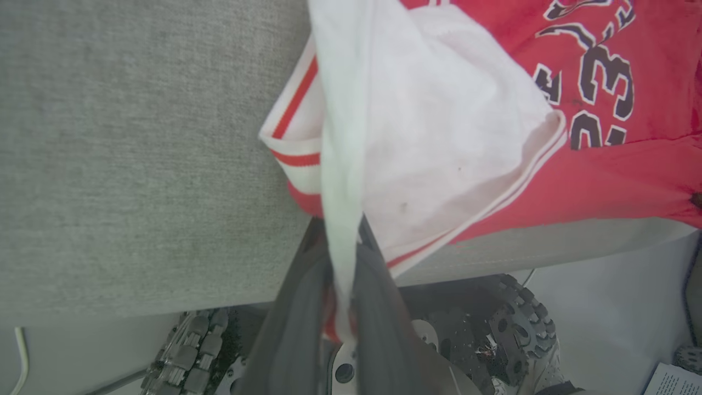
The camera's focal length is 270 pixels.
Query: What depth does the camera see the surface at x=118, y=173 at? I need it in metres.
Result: approx. 0.097m
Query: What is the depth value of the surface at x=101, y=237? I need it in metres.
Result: approx. 0.098m
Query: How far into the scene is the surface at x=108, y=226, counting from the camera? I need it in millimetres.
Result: approx. 98mm
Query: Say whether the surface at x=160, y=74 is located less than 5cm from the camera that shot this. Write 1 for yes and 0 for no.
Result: 0
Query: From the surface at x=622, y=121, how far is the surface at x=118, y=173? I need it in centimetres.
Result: approx. 32.5cm
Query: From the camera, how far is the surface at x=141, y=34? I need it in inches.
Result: approx. 3.6in
